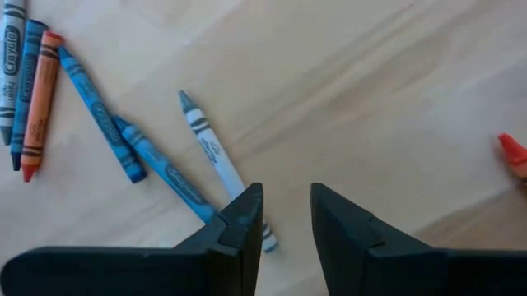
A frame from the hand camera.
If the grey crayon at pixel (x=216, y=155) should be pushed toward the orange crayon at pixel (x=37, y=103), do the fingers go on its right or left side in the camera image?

Right.

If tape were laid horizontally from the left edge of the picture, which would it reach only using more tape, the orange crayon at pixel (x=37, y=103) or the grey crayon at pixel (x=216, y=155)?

The grey crayon.

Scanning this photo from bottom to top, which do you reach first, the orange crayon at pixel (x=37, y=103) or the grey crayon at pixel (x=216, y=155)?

The grey crayon.

